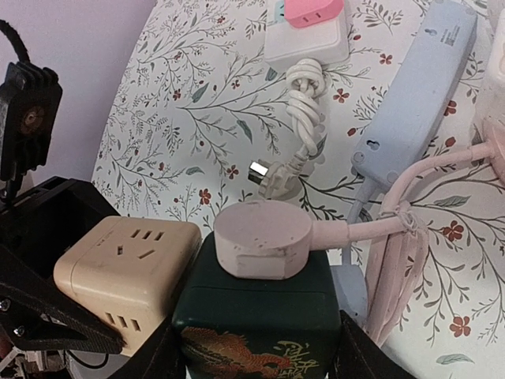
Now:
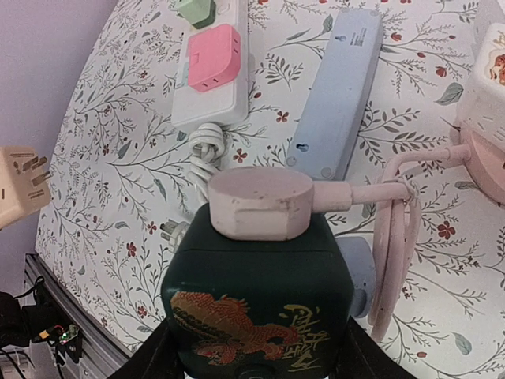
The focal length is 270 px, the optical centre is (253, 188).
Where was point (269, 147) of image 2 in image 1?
[373, 88]
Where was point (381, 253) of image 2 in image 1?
moved
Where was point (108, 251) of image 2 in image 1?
[175, 200]
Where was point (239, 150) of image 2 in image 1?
[340, 90]
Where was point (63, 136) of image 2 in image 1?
[124, 86]
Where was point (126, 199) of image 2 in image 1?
[202, 143]
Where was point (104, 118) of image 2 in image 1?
[174, 64]
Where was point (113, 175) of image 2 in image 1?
[185, 119]
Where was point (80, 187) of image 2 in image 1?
[145, 135]
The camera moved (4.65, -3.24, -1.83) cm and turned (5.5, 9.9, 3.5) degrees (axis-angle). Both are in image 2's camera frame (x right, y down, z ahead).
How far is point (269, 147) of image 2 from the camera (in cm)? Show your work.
Match in image 1: (373, 88)
Lens distortion: too large to triangulate
Depth ≈ 24.4 cm
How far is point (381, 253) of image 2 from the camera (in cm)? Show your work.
Match in image 1: it moved, so can't triangulate
Depth ≈ 11.6 cm
